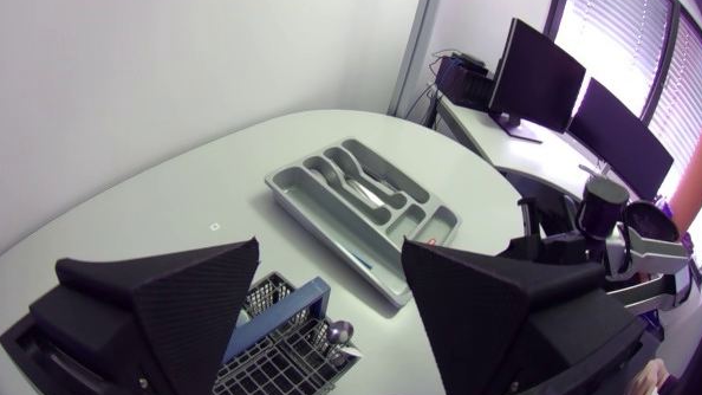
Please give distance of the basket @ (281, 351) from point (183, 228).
Straight line: 33.7 cm.
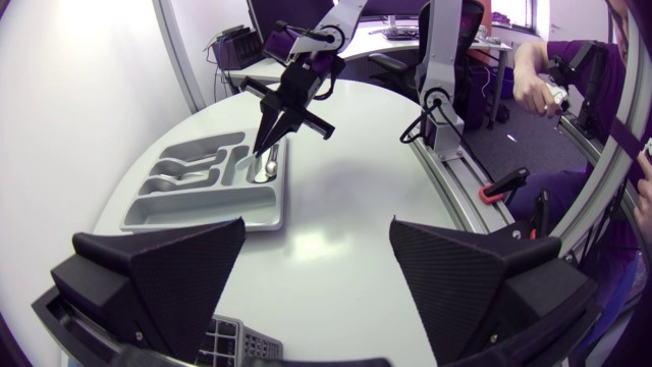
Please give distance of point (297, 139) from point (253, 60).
Straight line: 95.0 cm.
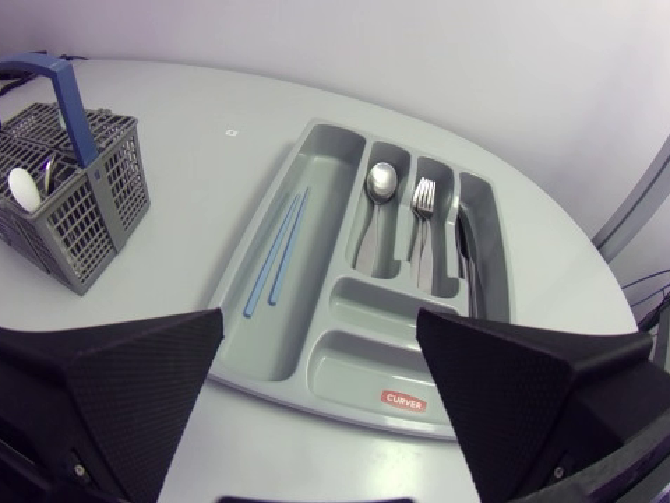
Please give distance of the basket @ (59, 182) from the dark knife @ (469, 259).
Straight line: 44.6 cm.
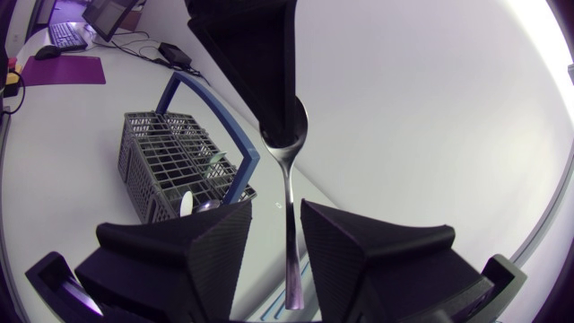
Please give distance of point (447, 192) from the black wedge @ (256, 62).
Straight line: 78.4 cm.
